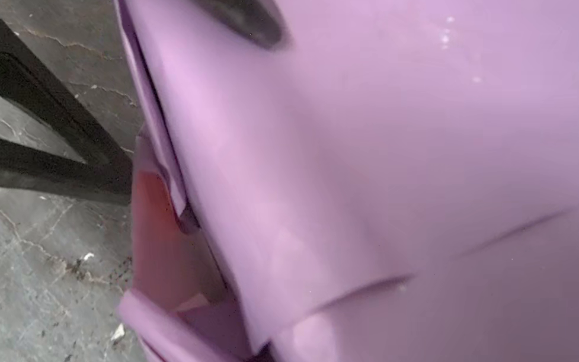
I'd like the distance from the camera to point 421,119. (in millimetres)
99 mm

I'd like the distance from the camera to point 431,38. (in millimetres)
112 mm

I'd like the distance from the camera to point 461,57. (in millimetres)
110 mm

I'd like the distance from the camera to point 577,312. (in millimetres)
82 mm

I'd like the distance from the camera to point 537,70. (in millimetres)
110 mm

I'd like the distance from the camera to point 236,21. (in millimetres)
94 mm

